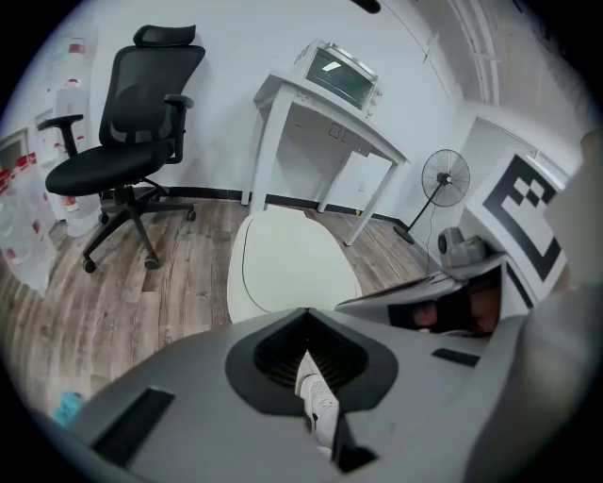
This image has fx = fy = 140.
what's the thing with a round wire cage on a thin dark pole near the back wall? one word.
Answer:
fan
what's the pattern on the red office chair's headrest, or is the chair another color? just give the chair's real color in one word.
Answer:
black
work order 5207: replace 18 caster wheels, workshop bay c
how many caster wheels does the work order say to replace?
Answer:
it says to replace 18 caster wheels.
Please determine whether the spot at (250, 141) is closer to the camera than the white table located at (324, 109). Return JSON.
Answer:
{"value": false}
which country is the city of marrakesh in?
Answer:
morocco
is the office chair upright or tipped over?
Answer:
the office chair is standing upright.
Is the spot at (352, 174) nearer to the camera than the spot at (372, 202), or the other way round? Return JSON.
Answer:
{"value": "spot at (372, 202)"}
